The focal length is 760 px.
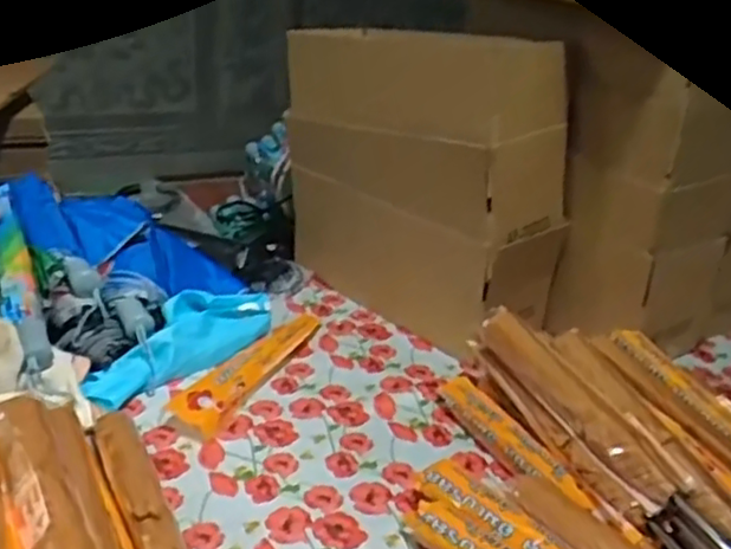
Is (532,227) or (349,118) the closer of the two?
(532,227)

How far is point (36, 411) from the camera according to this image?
753 mm

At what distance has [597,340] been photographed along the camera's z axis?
1.037m

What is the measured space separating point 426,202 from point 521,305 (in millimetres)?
221

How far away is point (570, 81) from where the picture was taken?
3.397 feet

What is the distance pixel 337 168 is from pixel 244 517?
0.613 m

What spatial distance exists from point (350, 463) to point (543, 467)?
0.215m

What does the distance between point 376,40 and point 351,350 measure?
0.465 metres

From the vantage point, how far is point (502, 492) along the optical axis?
80.5 cm

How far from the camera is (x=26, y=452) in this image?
683mm

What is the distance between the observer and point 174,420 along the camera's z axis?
893mm

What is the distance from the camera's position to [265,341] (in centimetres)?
106.9

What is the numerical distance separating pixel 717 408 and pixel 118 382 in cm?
74.2

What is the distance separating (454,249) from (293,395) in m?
0.297

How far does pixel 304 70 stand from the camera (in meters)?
1.184

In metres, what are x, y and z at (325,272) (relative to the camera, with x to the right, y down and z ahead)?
(-0.068, -0.003, 1.307)

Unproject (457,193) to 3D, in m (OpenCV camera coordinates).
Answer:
(0.122, -0.108, 1.011)

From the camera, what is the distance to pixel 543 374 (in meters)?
0.877

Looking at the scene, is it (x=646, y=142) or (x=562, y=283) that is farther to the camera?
(x=562, y=283)

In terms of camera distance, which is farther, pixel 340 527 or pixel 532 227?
pixel 532 227

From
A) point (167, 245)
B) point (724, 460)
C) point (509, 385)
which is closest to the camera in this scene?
point (724, 460)

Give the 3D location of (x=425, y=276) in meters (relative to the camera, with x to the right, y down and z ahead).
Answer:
(0.089, 0.003, 1.132)

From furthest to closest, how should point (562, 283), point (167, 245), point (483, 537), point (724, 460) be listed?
point (167, 245) → point (562, 283) → point (724, 460) → point (483, 537)
